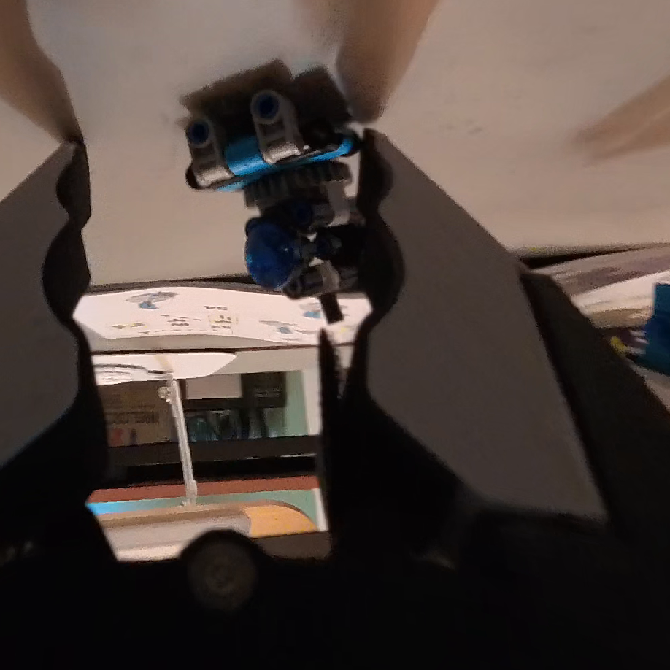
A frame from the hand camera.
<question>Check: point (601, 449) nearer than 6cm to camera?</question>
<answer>nope</answer>
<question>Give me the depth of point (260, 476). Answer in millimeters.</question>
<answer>1309mm</answer>
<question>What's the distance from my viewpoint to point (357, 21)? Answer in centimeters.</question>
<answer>10.6cm</answer>
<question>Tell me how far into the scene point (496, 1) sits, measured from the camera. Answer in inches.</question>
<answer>4.2in</answer>
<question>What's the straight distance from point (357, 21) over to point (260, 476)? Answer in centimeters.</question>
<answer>126.0cm</answer>
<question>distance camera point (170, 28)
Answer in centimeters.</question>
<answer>9.8cm</answer>
